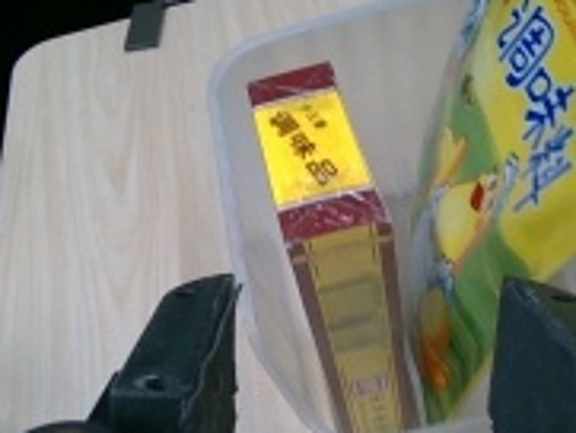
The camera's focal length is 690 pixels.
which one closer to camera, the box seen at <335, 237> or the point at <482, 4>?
Comparing the box seen at <335, 237> and the point at <482, 4>, the smaller distance from the camera belongs to the box seen at <335, 237>.
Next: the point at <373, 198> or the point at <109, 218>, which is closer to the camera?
Comparing the point at <373, 198> and the point at <109, 218>, the smaller distance from the camera belongs to the point at <373, 198>.
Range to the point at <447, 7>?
The point at <447, 7> is at a depth of 26.0 centimeters.
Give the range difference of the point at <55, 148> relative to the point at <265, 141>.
Compared with the point at <265, 141>, the point at <55, 148> is farther from the lens by 21.5 centimeters.
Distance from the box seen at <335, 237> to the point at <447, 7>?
The point at <447, 7> and the box seen at <335, 237> are 14.5 centimeters apart.
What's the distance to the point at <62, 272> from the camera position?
The camera depth at the point at <62, 272> is 32.8 centimeters.
